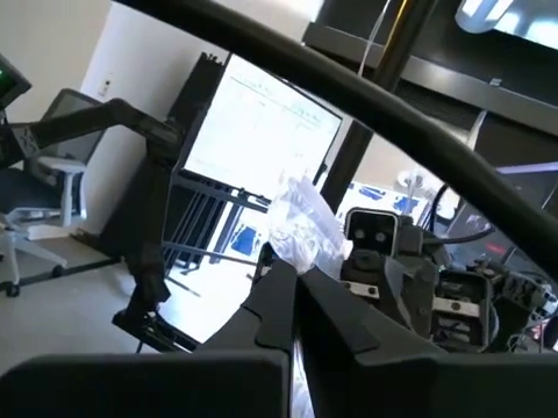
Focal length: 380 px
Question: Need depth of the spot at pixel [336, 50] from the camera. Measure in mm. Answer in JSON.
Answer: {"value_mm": 3099}

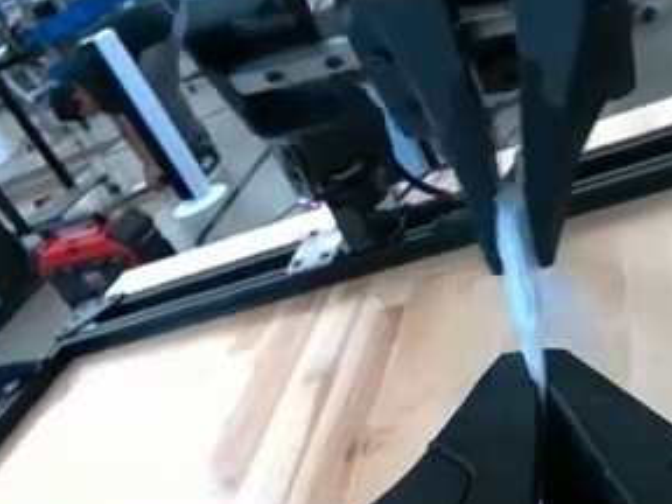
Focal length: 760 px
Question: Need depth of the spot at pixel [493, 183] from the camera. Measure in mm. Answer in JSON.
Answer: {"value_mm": 197}

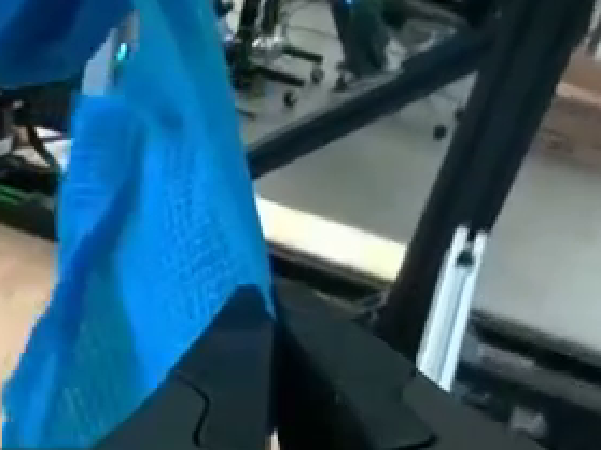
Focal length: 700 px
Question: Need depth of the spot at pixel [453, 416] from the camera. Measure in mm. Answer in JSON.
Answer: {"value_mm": 67}

